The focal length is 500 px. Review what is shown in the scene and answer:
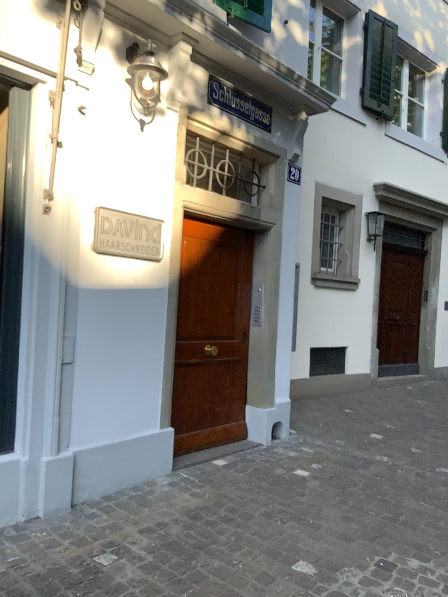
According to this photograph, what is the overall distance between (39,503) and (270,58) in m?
3.47

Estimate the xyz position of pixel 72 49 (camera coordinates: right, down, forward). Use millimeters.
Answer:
(-859, -1386, 2846)

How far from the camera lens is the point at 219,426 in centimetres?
420

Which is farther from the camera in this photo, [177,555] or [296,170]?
[296,170]

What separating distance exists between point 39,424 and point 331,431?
261cm

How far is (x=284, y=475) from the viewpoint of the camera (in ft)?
11.0

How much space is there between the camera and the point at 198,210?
12.7 feet

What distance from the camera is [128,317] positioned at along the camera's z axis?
3244 mm

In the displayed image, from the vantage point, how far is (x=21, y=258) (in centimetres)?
268

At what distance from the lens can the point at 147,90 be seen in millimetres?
3277

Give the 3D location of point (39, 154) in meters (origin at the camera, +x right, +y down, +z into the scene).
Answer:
(-1.00, -0.75, 2.72)

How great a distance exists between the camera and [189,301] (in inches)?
156

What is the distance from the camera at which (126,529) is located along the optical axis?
2.57 metres

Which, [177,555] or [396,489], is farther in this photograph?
[396,489]

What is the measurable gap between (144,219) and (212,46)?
1.35 metres

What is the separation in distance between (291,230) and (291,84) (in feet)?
4.04

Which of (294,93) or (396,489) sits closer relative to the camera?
(396,489)

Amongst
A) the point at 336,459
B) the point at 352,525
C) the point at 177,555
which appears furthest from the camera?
the point at 336,459

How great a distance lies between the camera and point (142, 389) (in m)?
3.35

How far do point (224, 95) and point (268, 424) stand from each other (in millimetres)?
2712

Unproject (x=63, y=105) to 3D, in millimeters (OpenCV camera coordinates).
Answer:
(-905, -1058, 2824)

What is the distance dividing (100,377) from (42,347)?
1.49 feet

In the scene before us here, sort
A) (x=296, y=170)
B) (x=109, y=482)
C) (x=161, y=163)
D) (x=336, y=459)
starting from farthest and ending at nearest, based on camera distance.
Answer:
(x=296, y=170)
(x=336, y=459)
(x=161, y=163)
(x=109, y=482)
